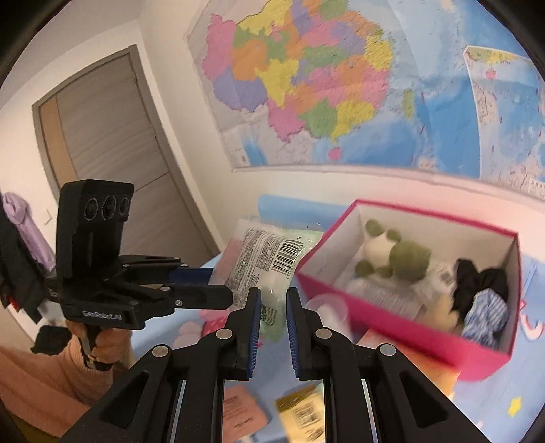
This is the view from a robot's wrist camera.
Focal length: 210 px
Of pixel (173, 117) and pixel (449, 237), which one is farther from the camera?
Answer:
pixel (173, 117)
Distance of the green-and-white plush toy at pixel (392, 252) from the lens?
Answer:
0.275 m
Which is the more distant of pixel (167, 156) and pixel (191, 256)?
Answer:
pixel (191, 256)
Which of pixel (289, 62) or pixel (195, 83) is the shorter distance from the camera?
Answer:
pixel (289, 62)
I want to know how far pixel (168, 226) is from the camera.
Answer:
1.352 m
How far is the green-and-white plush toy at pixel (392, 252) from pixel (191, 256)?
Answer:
1.470 m
